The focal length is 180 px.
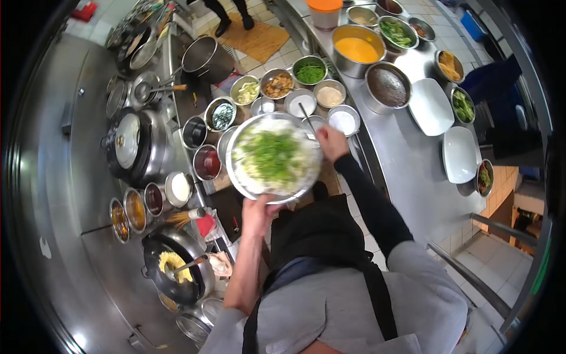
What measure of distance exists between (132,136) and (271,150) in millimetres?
896

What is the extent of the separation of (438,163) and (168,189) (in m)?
1.238

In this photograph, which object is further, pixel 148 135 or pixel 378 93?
pixel 148 135

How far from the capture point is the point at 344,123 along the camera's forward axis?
655 mm

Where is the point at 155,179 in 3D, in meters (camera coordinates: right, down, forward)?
(-0.793, 0.017, 0.925)

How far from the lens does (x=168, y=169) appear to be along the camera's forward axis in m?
0.932

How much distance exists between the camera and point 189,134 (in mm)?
806

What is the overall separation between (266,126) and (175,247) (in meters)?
0.826

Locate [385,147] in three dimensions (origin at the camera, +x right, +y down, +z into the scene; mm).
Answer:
(380, -108, 586)

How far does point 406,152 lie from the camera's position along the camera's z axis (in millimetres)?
557

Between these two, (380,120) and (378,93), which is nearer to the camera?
(378,93)

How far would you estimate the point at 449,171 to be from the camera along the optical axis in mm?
467

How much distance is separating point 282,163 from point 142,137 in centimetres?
90.8

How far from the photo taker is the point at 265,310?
249 millimetres

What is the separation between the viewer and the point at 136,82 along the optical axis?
2.608 feet

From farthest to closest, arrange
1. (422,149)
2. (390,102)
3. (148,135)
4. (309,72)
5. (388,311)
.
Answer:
1. (148,135)
2. (309,72)
3. (422,149)
4. (390,102)
5. (388,311)

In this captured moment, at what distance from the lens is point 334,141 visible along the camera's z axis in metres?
0.498

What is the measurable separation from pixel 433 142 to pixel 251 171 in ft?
2.266

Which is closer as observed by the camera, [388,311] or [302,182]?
[388,311]

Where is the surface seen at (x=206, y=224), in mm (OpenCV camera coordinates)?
(-374, 233, 818)

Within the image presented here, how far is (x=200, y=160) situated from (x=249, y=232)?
502 millimetres

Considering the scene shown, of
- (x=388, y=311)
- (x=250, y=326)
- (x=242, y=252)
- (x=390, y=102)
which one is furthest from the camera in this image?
(x=390, y=102)

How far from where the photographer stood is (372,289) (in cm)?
20.2
